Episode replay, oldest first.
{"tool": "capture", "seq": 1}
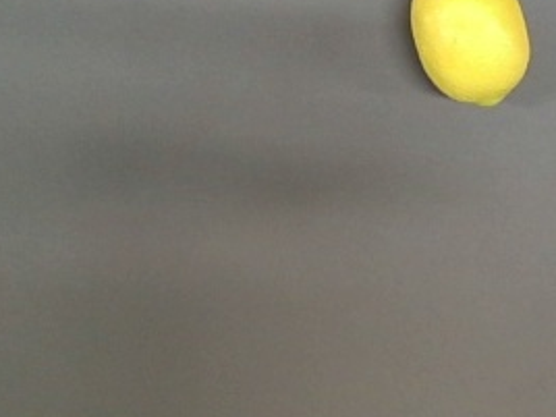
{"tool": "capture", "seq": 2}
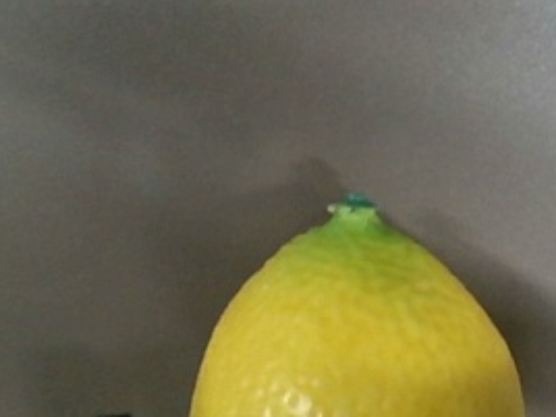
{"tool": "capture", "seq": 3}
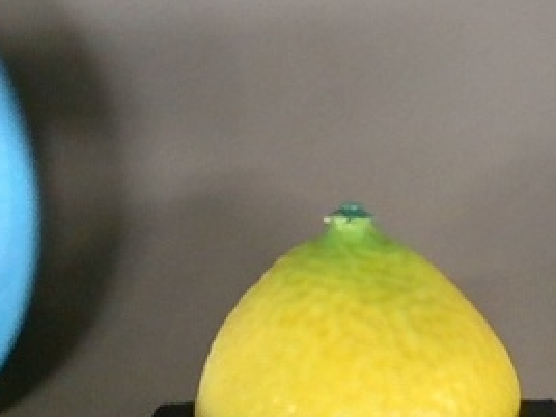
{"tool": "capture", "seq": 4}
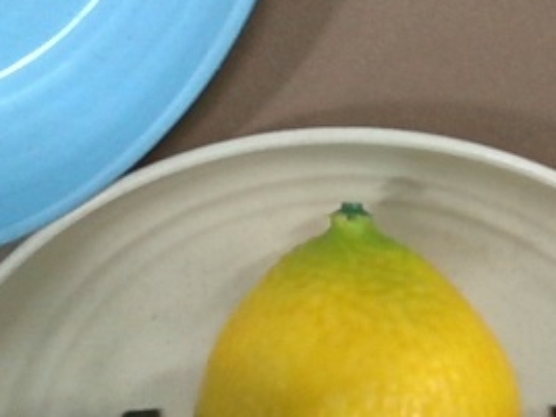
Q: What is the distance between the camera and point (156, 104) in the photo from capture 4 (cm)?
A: About 15.8 cm.
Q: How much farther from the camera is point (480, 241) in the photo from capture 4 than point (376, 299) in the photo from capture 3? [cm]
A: 3.7 cm.
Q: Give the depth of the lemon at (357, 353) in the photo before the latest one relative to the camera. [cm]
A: About 13.0 cm.
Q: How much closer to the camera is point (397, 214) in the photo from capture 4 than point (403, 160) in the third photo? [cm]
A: 4.6 cm.
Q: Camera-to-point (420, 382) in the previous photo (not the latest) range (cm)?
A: About 12.8 cm.
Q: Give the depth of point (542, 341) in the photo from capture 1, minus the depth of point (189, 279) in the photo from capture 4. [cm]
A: 35.0 cm.
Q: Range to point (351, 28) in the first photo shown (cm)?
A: About 49.6 cm.
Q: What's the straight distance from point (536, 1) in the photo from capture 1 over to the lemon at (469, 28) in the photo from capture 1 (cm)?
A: About 7.9 cm.
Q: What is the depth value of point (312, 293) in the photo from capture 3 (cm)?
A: About 14.0 cm.
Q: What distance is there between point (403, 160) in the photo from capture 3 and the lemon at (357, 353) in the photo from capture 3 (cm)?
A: About 10.0 cm.
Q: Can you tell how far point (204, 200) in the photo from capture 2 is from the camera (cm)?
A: About 17.3 cm.
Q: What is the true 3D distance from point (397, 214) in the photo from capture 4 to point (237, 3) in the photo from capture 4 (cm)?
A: About 5.7 cm.
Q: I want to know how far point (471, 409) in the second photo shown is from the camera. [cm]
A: About 13.2 cm.
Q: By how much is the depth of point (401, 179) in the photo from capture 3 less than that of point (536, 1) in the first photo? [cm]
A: 24.3 cm.
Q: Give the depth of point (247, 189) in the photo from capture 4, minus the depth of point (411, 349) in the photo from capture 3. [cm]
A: 4.7 cm.
